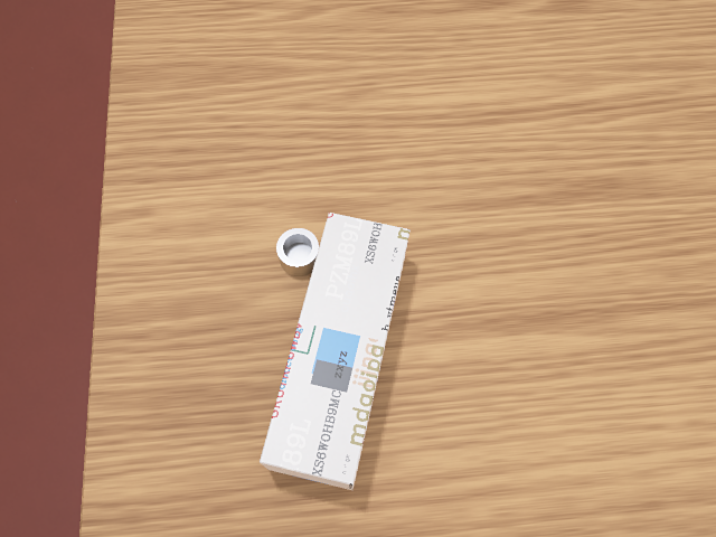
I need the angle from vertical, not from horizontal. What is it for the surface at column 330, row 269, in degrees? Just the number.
90
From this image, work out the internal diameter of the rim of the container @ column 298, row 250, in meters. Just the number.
0.022
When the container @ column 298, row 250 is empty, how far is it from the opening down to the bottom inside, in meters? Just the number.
0.016
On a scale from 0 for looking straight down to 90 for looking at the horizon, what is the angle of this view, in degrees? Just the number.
22
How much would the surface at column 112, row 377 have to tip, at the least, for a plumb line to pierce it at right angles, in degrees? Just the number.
0
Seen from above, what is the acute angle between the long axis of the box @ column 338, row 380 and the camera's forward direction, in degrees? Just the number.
12
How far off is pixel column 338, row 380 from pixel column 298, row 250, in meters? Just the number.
0.128
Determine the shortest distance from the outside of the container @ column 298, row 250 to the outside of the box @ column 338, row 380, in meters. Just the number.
0.005
